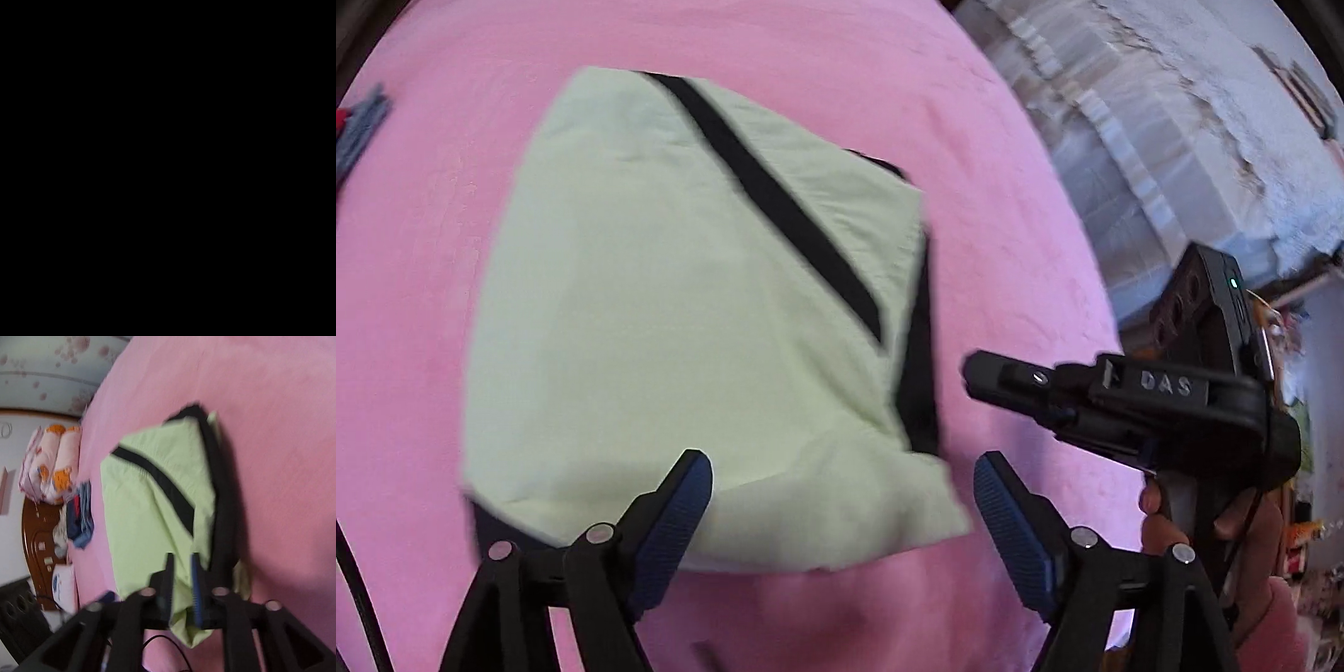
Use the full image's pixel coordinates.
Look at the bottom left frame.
Relative to the camera, the wooden headboard at 37,544 sits at a depth of 128.8 centimetres.
Relative to the camera, point 105,430 sits at a depth of 64.8 centimetres.
Relative to the camera, point 235,387 sits at a depth of 16.3 centimetres.
Relative to the camera, point 277,407 sits at a depth of 12.3 centimetres.
Relative to the camera, point 300,472 sits at a depth of 11.0 centimetres.
Relative to the camera, point 315,563 sits at a depth of 9.5 centimetres.
Point 255,594 has a depth from the camera of 13.4 centimetres.
